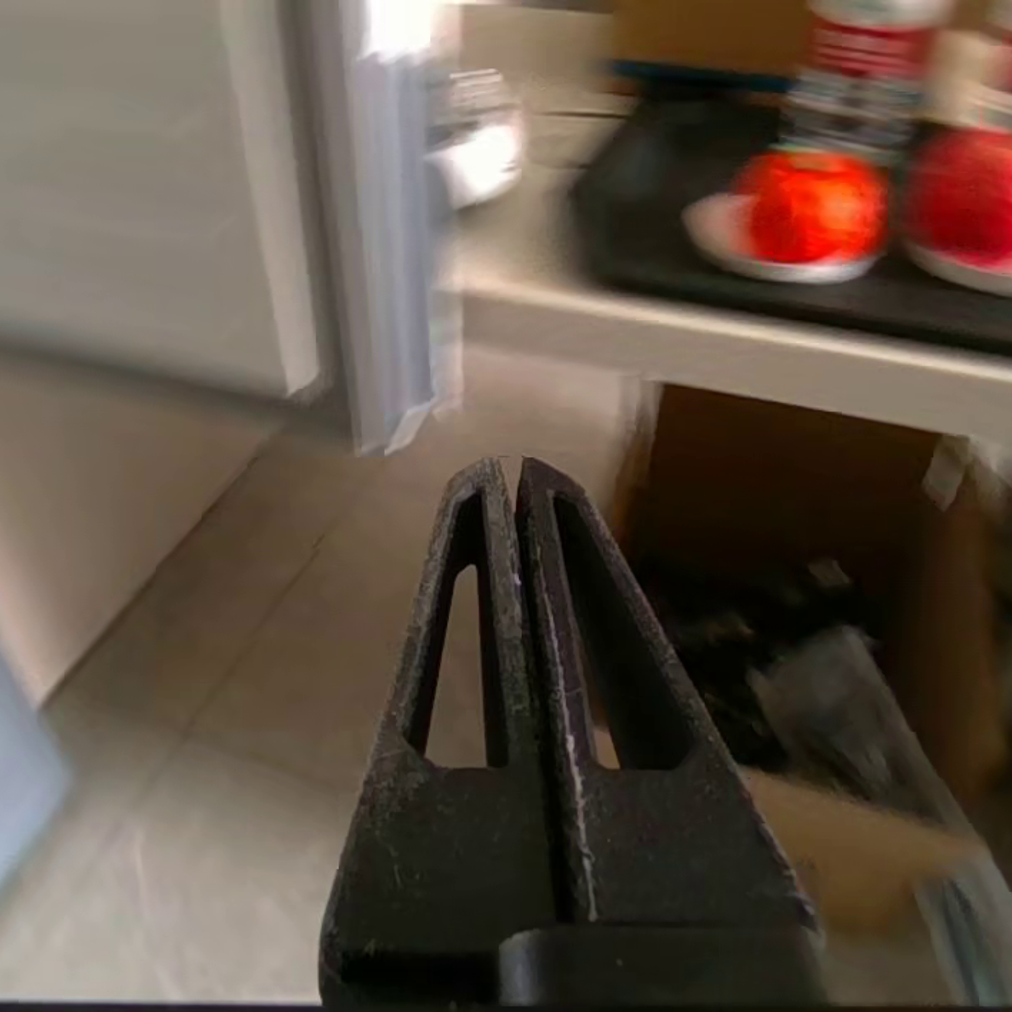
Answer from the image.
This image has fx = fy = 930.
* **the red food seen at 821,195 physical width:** 7.5 centimetres
